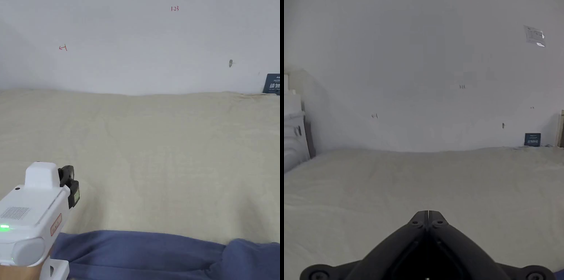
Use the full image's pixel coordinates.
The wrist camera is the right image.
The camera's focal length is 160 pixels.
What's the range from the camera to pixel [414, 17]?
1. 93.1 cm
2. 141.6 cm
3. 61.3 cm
1
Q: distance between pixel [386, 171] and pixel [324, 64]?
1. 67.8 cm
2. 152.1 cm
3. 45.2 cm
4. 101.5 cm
4
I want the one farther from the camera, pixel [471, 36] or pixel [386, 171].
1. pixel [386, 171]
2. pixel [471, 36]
2
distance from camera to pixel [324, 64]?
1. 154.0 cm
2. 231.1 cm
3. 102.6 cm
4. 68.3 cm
3
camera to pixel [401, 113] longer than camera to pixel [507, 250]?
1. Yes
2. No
1
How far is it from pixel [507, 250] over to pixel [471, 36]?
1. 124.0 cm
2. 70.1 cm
1
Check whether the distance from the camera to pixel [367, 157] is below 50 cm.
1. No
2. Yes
1
